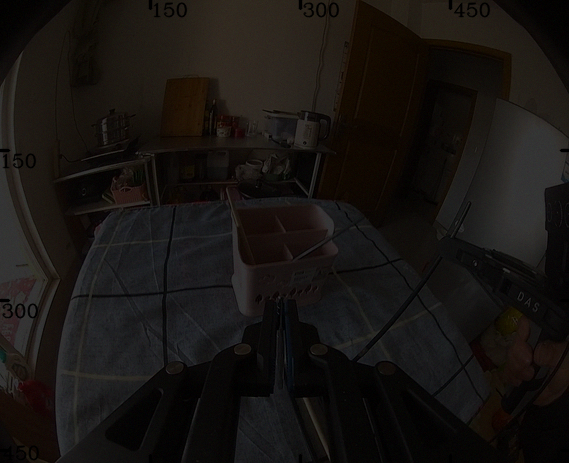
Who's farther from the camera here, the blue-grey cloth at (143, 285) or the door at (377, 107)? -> the door
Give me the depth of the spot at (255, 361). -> 7.8 cm
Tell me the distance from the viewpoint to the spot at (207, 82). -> 109.3 cm
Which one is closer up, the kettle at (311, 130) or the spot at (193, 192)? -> the kettle at (311, 130)
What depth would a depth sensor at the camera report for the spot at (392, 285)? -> 42.9 cm
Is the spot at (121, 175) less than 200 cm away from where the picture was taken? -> yes
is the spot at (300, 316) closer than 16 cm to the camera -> no
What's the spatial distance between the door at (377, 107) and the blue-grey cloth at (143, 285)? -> 170.1 cm
